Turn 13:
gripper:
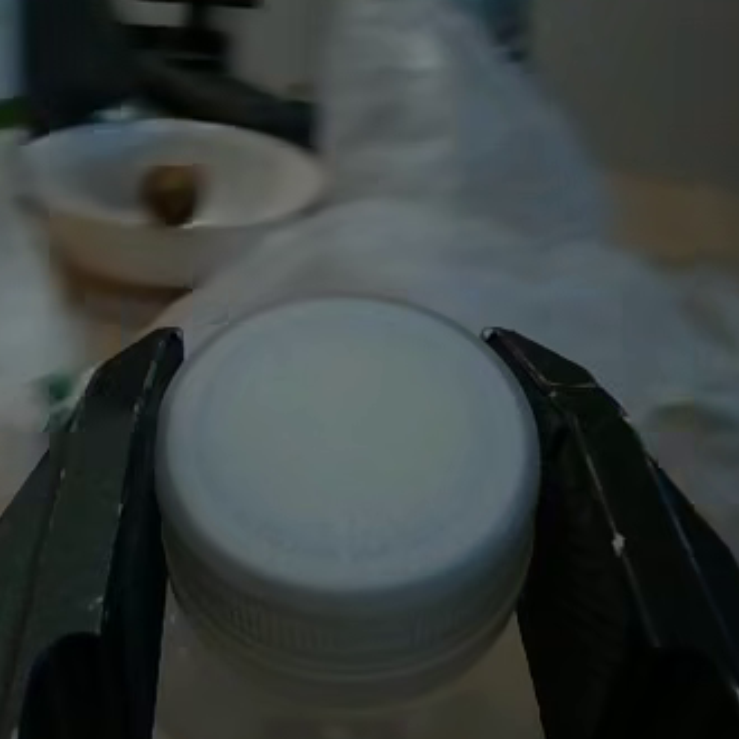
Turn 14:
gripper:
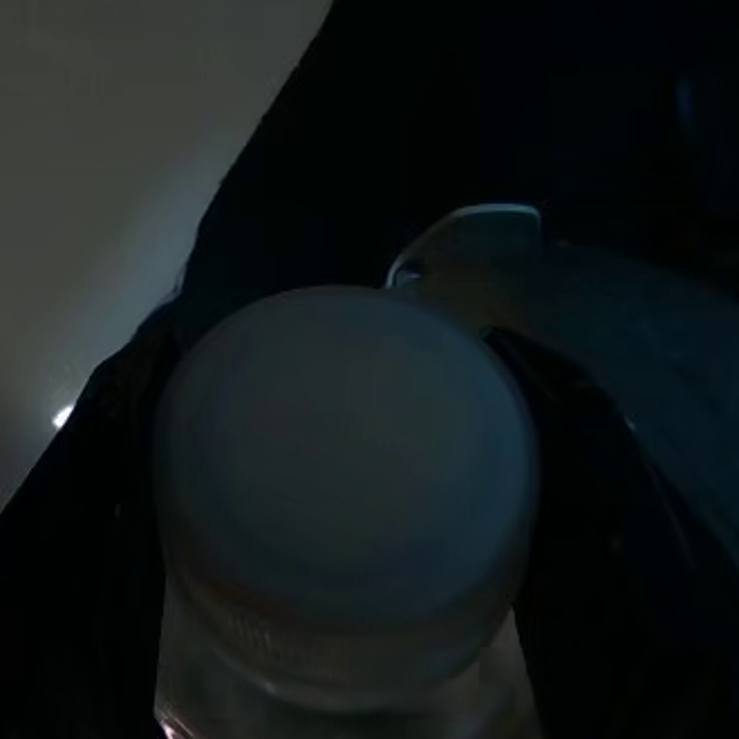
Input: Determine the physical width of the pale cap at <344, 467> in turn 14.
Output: 1.3 in
